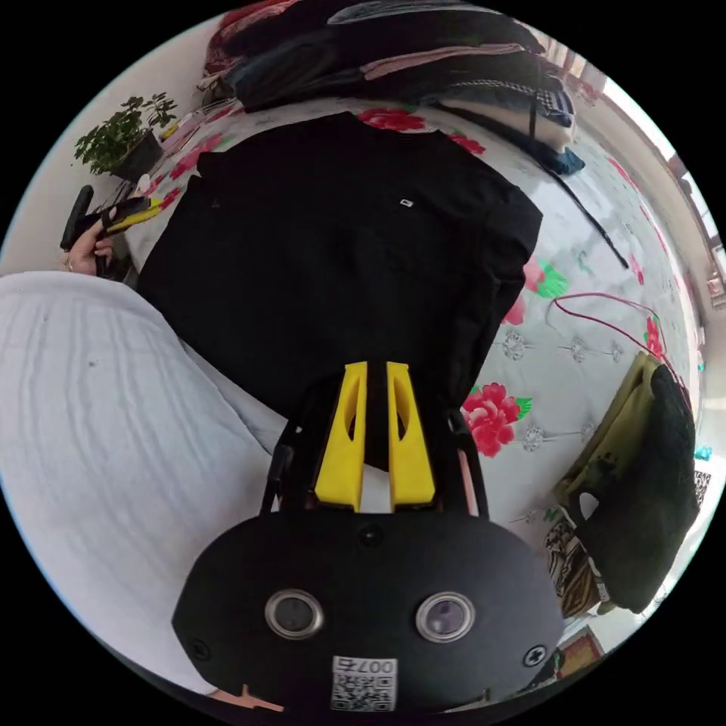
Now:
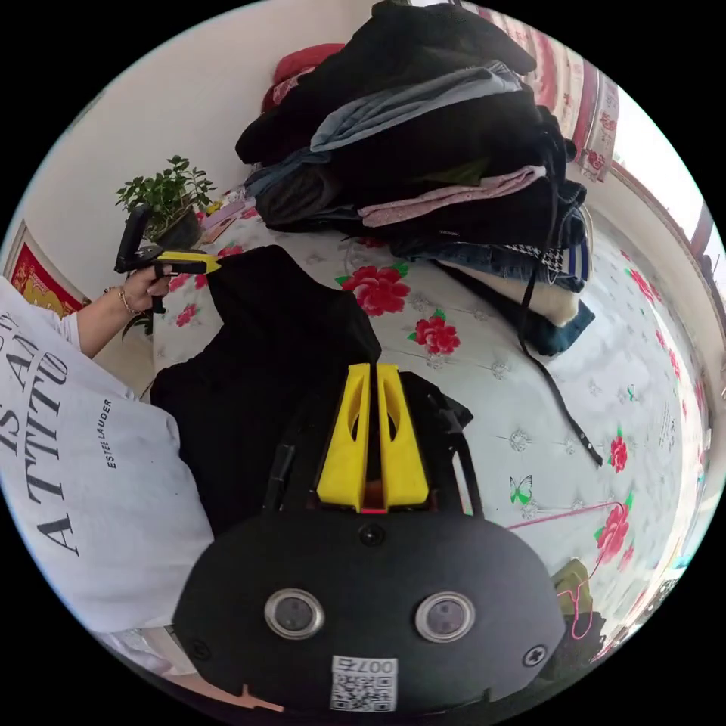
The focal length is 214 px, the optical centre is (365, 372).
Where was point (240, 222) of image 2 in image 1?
[207, 125]
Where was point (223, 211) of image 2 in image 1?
[185, 126]
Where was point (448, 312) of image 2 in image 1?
[466, 133]
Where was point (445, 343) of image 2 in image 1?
[474, 149]
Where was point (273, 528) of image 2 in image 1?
on the gripper
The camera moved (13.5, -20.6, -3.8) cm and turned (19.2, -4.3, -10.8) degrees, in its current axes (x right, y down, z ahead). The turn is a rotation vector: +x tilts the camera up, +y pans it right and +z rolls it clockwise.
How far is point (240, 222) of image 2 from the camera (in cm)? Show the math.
Match in image 1: (207, 125)
Lens distortion: too large to triangulate
Estimated depth ≈ 63.1 cm
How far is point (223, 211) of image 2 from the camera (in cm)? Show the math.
Match in image 1: (185, 126)
Lens distortion: too large to triangulate
Estimated depth ≈ 67.7 cm
